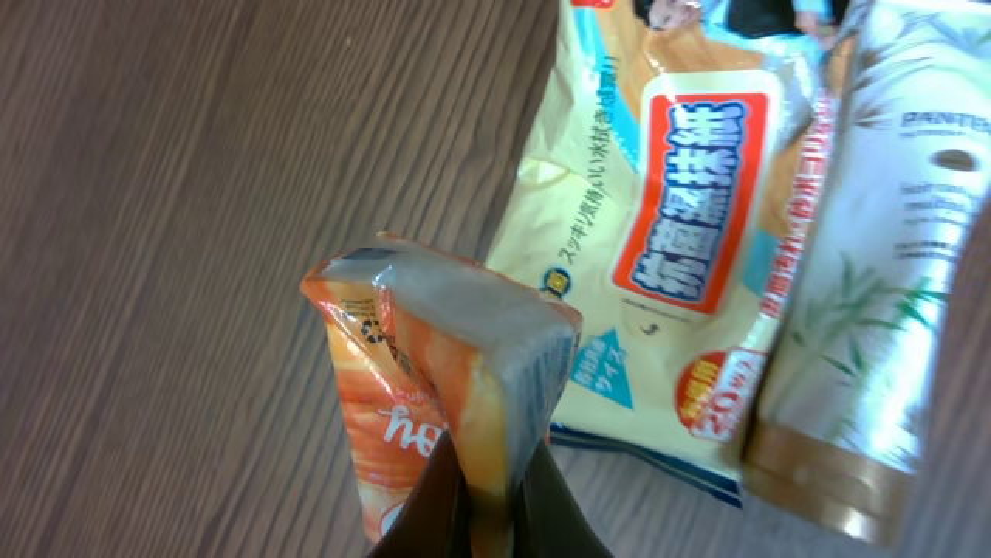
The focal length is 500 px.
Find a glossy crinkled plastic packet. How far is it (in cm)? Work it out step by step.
Pixel: (655, 225)
Opposite edges: (517, 183), (798, 258)
Apparent size = √((798 - 517)² + (258 - 183)²) = 291 px
Real size ≈ 11.4 cm
Depth = focal length × real size / apparent size = 500 × 11.4 / 291 = 19.6 cm
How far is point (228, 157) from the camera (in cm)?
26.2
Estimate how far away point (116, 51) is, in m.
0.278
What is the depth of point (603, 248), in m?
0.211
